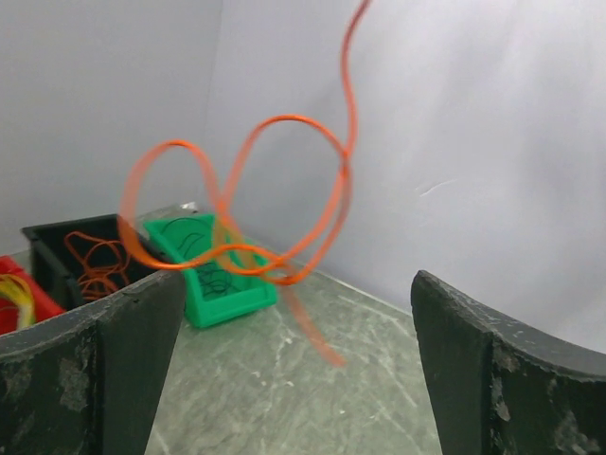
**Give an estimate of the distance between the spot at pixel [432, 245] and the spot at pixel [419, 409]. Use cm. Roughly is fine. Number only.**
29

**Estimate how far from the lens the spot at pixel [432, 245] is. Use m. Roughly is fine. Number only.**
0.69

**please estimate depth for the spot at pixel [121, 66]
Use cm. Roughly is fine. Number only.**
62

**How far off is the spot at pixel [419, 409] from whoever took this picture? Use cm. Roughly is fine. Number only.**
49

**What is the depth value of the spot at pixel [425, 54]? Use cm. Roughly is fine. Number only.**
61

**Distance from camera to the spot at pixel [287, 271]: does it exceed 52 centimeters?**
yes

